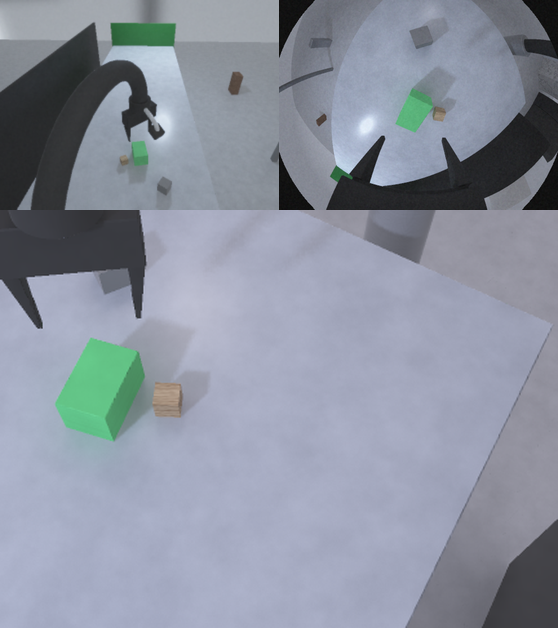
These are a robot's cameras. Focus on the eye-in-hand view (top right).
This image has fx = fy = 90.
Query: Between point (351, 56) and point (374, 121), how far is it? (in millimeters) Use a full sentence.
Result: Point (374, 121) and point (351, 56) are 225 millimeters apart.
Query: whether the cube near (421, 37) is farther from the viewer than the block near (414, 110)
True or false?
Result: false
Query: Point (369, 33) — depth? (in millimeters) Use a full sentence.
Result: Point (369, 33) is at a depth of 167 millimeters.
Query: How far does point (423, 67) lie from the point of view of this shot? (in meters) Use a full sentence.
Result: Along the camera's viewing axis, point (423, 67) is 0.209 meters out.
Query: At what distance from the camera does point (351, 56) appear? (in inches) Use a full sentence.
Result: Measured from the camera, point (351, 56) is 7.6 inches away.
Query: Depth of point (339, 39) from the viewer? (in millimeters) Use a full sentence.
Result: Along the camera's viewing axis, point (339, 39) is 667 millimeters out.
